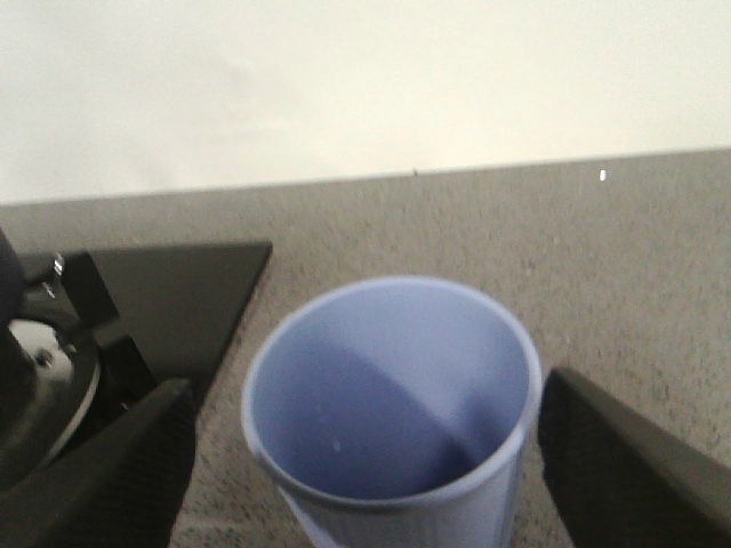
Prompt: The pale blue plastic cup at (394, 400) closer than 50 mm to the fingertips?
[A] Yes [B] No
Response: B

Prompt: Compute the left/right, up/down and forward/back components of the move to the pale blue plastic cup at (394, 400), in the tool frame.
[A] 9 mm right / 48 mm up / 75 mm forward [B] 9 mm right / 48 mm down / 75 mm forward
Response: B

